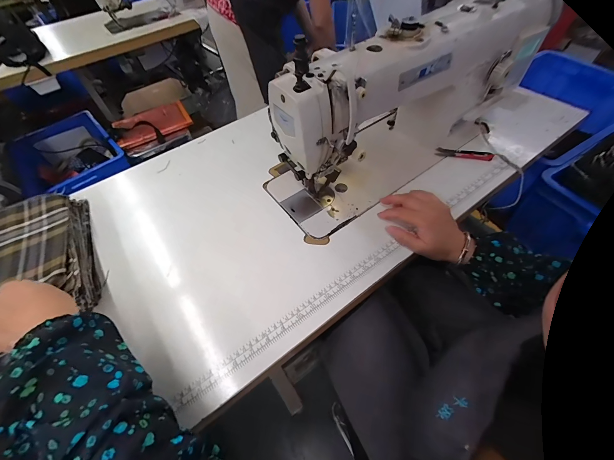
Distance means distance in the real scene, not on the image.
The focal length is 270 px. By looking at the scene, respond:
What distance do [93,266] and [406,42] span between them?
0.590 meters

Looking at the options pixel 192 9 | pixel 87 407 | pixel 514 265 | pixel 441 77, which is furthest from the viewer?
pixel 192 9

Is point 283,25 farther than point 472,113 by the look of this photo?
Yes

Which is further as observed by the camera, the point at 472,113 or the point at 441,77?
the point at 472,113

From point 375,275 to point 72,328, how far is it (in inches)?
14.88

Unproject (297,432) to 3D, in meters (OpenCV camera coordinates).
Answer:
(-0.031, 0.653, 0.863)

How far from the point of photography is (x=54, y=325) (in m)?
0.272

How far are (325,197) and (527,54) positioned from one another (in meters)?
0.472

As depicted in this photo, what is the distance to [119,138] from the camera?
111.4cm

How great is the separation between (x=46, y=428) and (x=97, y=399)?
0.113ft

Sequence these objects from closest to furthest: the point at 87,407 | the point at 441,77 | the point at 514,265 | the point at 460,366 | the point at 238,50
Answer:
the point at 87,407 < the point at 460,366 < the point at 514,265 < the point at 441,77 < the point at 238,50

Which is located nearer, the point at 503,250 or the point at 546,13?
the point at 503,250

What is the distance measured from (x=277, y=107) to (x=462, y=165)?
1.274 ft

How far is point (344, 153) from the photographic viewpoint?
1.330 feet

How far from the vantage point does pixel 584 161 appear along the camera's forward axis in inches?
21.86

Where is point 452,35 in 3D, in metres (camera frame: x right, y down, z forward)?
(0.213, -0.285, 0.391)

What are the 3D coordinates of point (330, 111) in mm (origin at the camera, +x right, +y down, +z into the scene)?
(31, -153, 344)

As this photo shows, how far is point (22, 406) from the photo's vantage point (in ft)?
0.789

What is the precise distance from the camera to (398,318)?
1.628 feet

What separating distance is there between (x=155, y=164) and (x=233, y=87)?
769 millimetres

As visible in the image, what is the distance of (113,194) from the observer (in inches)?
21.11

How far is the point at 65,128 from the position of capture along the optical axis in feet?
3.919

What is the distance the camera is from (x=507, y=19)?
17.36 inches
